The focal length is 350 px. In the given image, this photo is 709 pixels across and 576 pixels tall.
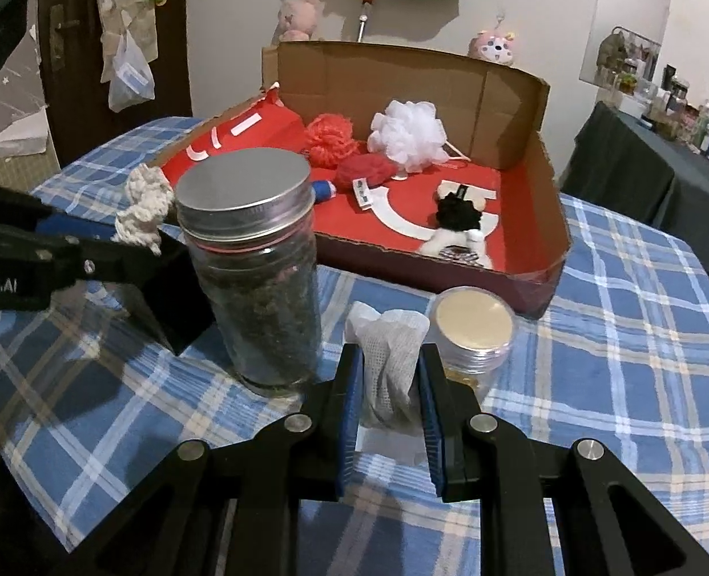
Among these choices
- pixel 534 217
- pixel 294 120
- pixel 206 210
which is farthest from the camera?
pixel 294 120

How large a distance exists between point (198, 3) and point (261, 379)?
1831 millimetres

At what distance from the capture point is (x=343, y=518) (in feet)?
0.493

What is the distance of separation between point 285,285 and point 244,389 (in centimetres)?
9.3

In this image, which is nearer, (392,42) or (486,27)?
(486,27)

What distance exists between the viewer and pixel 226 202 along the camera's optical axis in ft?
0.373

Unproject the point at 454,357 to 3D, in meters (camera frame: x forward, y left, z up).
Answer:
(0.139, -0.041, -0.029)

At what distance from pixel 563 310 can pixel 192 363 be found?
0.916 ft

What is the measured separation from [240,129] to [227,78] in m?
1.373

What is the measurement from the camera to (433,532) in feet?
0.469

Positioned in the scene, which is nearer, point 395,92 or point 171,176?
point 171,176

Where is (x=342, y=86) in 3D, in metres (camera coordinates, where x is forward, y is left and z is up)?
(0.413, 0.021, 0.266)

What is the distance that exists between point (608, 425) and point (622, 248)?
24.4cm

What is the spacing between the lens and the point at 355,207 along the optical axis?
1.094ft

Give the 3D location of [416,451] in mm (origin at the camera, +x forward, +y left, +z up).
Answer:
(126, -23, -64)

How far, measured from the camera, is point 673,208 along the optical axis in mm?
510

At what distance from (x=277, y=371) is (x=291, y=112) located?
40.3cm

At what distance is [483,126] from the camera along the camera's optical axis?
38.8cm

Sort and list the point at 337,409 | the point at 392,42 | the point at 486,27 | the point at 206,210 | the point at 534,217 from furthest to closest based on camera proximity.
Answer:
the point at 392,42 > the point at 486,27 > the point at 534,217 > the point at 206,210 > the point at 337,409

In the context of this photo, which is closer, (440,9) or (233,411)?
(233,411)

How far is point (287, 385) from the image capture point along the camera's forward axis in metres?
0.192

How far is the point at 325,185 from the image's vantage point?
0.330 m

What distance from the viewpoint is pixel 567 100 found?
98.6 centimetres
